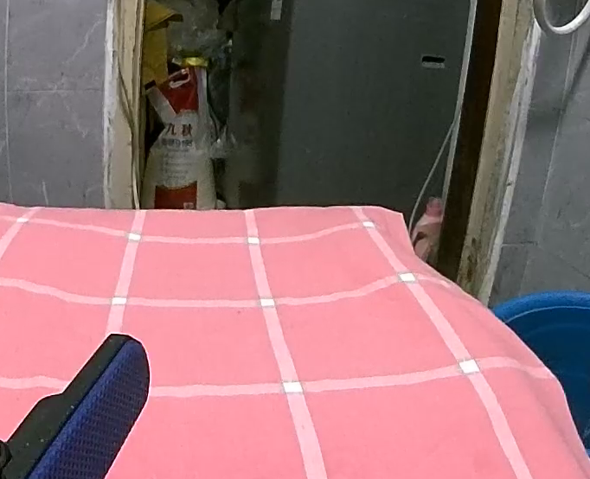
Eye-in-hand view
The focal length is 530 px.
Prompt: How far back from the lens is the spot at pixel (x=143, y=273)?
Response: 40.6 centimetres

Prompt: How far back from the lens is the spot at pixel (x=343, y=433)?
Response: 25.5 centimetres

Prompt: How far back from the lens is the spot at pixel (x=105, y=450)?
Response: 9.2 centimetres

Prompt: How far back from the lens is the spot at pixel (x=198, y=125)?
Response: 169.8 centimetres

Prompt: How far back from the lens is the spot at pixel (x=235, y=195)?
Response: 165.5 centimetres

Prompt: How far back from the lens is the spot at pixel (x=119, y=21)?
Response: 70.9 centimetres

